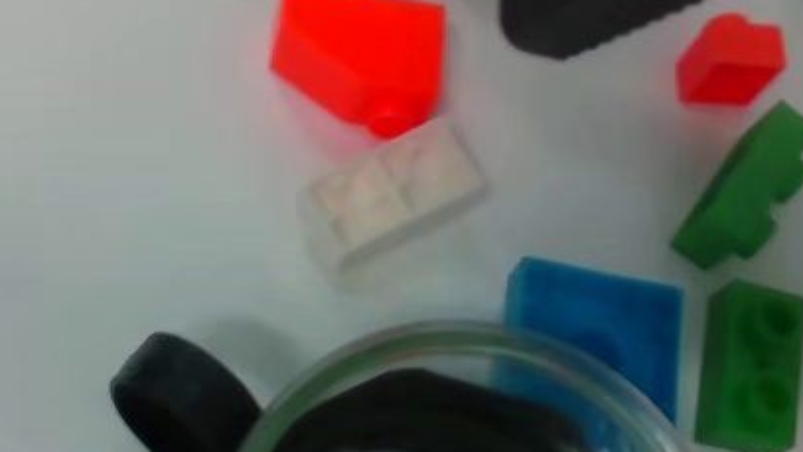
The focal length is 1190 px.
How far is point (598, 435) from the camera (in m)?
0.193
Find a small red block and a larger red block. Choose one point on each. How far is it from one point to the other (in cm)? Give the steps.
Small red block: at (736, 56), depth ≈ 23.6 cm
Larger red block: at (364, 52), depth ≈ 22.5 cm
Gap across the image ≈ 7.3 cm
Depth gap = 23.6 - 22.5 = 1.1 cm
Straight-line distance = √(gap across the image² + depth gap²) = √(7.3² + 1.1²) = 7.4 cm
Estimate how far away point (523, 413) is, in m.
0.196
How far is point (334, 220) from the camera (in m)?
0.220
